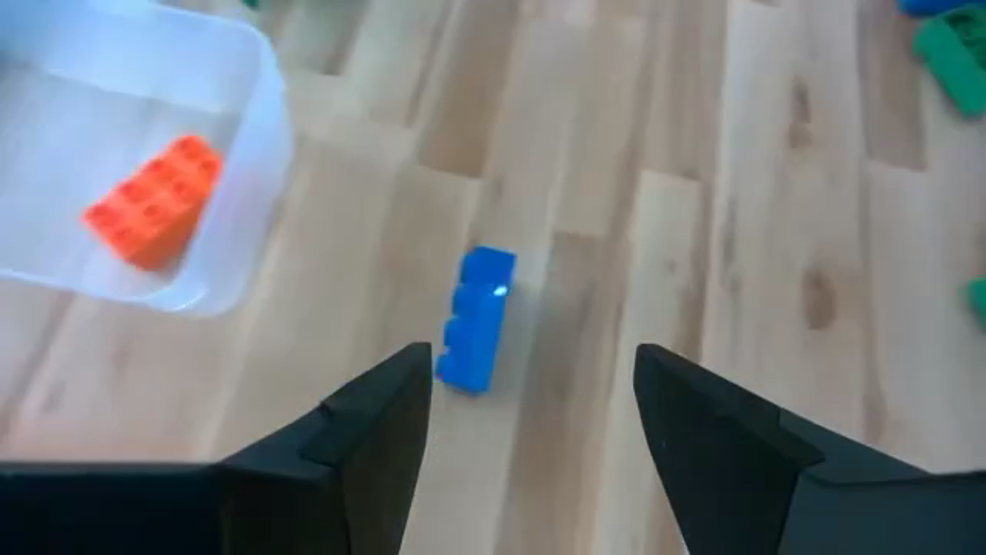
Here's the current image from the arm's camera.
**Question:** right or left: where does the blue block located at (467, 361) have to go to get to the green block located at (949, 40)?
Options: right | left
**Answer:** right

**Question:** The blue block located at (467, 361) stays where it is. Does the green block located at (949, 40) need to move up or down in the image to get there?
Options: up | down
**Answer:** down

